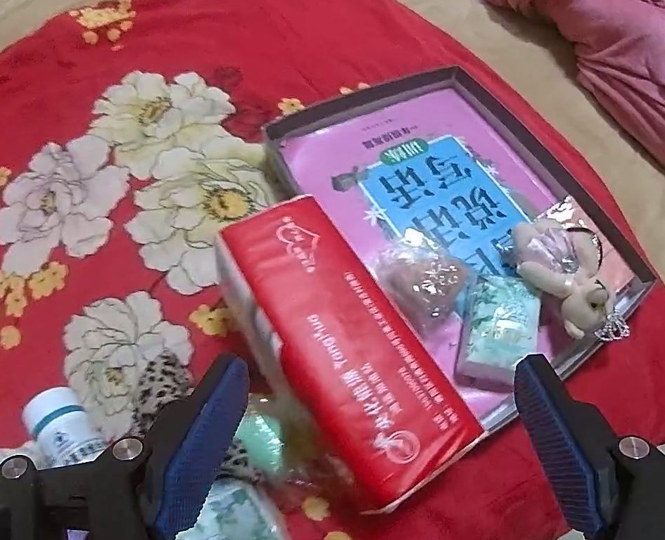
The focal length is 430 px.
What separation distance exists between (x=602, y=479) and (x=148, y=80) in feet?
1.706

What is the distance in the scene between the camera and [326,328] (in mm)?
228

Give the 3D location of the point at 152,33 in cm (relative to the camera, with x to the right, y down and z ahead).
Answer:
(-24.6, -30.1, 47.4)

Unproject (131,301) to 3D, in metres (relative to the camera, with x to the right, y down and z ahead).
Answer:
(-0.157, 0.026, 0.314)

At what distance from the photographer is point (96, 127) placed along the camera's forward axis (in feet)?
1.313

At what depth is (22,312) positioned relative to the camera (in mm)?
307

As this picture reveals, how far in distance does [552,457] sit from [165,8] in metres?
0.644

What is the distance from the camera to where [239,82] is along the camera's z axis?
0.436 m

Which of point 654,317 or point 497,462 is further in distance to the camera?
point 654,317

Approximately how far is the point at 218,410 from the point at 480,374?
0.228m

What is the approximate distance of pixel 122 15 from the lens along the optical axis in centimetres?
48.4

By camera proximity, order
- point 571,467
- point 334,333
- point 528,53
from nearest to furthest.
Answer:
point 571,467 < point 334,333 < point 528,53

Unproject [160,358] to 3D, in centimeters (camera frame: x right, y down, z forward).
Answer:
(-11.1, 5.7, 26.0)

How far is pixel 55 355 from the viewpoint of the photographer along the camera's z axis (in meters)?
0.293

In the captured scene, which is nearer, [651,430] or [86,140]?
[651,430]

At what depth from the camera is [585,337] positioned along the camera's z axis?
298mm

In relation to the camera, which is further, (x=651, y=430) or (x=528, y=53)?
(x=528, y=53)

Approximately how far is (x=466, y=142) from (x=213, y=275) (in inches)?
10.63

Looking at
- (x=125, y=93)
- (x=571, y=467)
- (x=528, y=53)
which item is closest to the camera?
(x=571, y=467)

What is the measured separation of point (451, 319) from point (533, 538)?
18.5 cm

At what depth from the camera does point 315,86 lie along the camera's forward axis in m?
0.441

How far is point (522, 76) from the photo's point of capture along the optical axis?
483mm

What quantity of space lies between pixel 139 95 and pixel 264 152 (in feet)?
0.574
